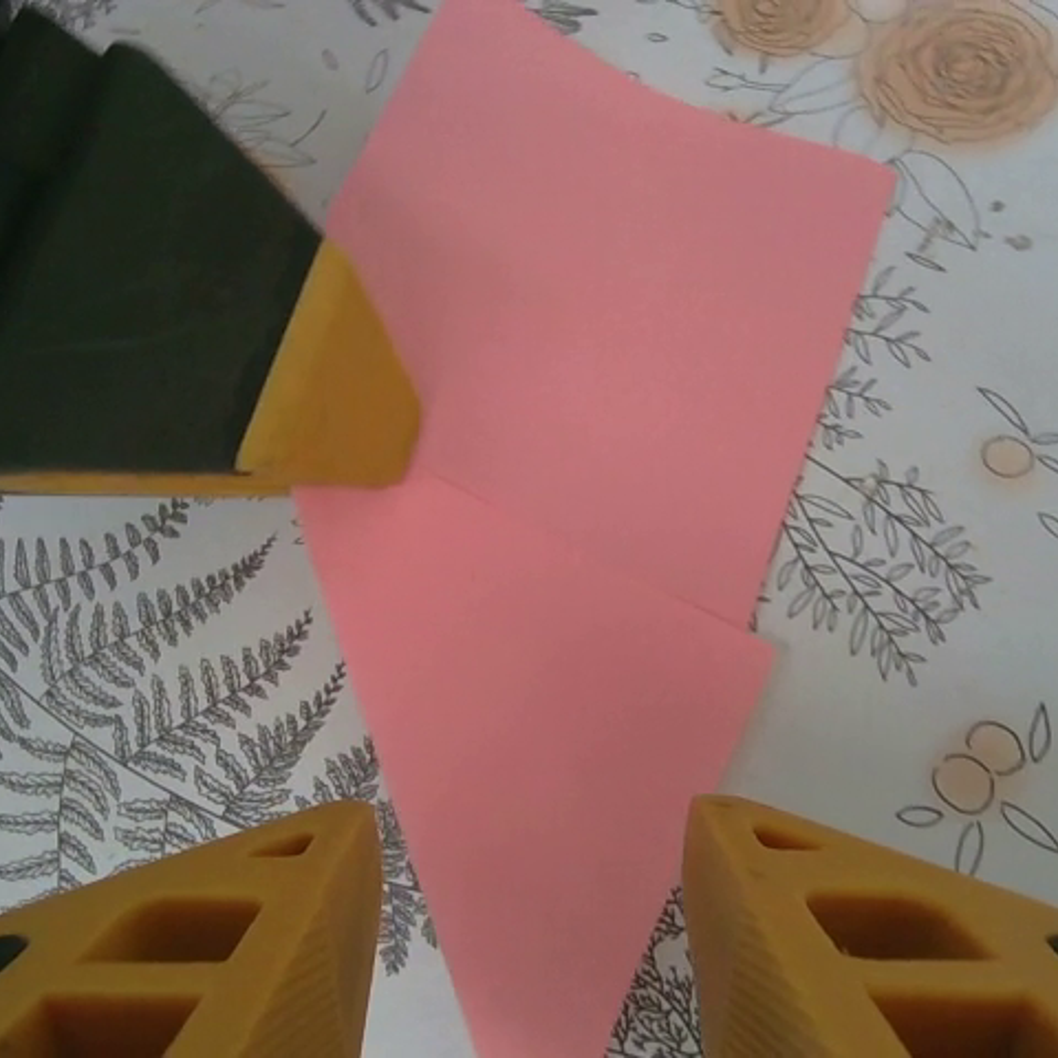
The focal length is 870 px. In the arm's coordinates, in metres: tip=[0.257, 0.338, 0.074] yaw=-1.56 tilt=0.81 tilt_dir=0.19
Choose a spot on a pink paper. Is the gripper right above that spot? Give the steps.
Pink paper: at (552, 704)
Spot straight below the gripper: (596, 837)
Error right in the image ≈ -0.008 m
Error up in the image ≈ 0.023 m
Image right, in the arm's axes = (cos(yaw), sin(yaw)) = (cos(-1.56), sin(-1.56)) = (0.011, -1.000)
Image up, in the arm's axes = (-sin(yaw), cos(yaw)) = (1.000, 0.011)
Move = error right · image right + error up · image up = -0.008 · (0.011, -1.000) + 0.023 · (1.000, 0.011) = (0.023, 0.008) m
Goal = tip + move = (0.257, 0.338) + (0.023, 0.008) = (0.280, 0.346) m
Length of the move = √(0.023² + 0.008²) = 0.024 m
Lined up (within 0.02 m)? 0.024 ≥ 0.02, so no
